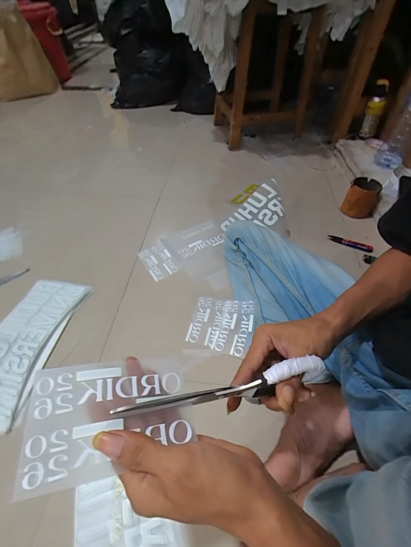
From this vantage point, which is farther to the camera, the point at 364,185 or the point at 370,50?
the point at 370,50

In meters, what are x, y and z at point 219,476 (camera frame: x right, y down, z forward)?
(0.009, 0.133, 0.170)

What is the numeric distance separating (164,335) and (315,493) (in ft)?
1.242

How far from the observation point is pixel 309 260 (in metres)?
0.524

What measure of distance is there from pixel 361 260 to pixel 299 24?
1.189 m

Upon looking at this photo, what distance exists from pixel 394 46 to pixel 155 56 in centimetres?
118.4

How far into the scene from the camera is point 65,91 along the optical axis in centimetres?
192.8

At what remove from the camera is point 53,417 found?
19.3 centimetres

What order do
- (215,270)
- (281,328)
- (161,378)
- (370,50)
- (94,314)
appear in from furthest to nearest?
1. (370,50)
2. (215,270)
3. (94,314)
4. (281,328)
5. (161,378)

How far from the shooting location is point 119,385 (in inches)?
8.71

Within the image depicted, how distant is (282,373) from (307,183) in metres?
0.922

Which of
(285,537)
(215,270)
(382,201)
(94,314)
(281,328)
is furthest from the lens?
(382,201)

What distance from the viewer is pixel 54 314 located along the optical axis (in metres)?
0.592

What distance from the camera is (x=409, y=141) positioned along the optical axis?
33.95 inches

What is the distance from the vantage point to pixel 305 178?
3.318ft

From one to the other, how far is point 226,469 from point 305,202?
0.892m

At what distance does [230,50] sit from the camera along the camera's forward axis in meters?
1.061

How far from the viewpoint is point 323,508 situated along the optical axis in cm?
23.7

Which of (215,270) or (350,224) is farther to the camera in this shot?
(350,224)

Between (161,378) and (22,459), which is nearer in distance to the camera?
(22,459)

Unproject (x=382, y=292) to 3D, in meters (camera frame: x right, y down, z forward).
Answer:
(0.235, 0.026, 0.347)

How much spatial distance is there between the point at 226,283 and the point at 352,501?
1.596 ft

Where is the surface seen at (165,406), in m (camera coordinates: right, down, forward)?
(-0.034, 0.113, 0.221)
